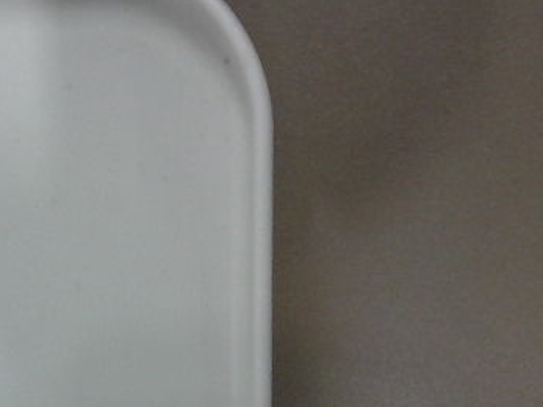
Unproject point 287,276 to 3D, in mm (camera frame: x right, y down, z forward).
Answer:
(4, 20, 205)

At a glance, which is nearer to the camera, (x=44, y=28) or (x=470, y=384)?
(x=44, y=28)

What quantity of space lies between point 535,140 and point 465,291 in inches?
1.77

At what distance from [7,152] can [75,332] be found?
0.169 ft

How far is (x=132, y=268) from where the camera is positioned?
0.189 metres

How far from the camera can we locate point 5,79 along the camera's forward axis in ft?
0.601

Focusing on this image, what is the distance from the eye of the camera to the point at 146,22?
18.3 centimetres

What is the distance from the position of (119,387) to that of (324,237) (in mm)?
69

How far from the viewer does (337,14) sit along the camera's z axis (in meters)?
0.191

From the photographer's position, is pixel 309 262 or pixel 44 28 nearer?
pixel 44 28

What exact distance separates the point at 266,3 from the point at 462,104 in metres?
0.058

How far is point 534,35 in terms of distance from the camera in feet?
0.632

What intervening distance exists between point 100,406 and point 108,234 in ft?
0.154

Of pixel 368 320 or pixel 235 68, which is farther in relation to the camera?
pixel 368 320

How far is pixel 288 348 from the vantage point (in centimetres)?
20.9

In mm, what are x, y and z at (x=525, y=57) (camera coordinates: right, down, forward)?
(66, -38, 194)

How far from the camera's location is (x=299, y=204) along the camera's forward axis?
0.658ft

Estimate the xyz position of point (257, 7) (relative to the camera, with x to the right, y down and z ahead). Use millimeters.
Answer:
(-4, -52, 190)

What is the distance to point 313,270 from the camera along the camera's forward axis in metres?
0.205

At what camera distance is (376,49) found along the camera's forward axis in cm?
19.3

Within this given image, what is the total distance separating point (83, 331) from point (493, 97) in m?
0.125
